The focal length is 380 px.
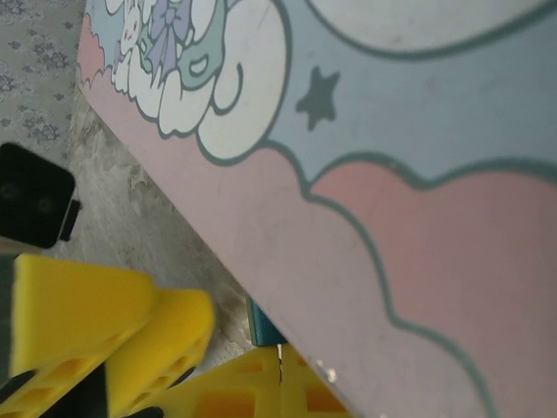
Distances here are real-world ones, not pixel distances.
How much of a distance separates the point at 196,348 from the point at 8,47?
62.2 cm

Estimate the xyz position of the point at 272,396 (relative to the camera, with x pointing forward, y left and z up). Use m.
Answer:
(0.066, 0.001, -0.033)

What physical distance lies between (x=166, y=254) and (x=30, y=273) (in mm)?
134

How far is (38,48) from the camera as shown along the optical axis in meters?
0.587

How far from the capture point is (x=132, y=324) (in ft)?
0.369

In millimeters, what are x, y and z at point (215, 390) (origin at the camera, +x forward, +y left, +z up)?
(70, 12, -34)

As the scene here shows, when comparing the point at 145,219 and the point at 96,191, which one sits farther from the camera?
the point at 96,191

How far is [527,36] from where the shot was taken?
36mm

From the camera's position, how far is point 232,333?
6.85 inches

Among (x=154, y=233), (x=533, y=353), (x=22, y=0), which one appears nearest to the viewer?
(x=533, y=353)

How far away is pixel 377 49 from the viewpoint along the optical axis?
0.154 feet

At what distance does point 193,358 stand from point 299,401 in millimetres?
110

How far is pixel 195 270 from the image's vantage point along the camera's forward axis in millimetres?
209

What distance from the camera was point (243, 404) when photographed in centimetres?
7.0

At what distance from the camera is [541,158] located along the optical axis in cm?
3.4

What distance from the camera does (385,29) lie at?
46mm

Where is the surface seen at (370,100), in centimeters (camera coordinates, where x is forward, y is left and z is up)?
(4.7, -1.1, 1.3)

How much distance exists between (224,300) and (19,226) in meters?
0.100

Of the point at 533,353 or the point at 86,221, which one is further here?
the point at 86,221

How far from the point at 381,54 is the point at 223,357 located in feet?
0.537

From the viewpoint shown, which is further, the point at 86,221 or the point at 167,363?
the point at 86,221

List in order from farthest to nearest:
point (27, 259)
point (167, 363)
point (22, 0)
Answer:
point (22, 0), point (167, 363), point (27, 259)
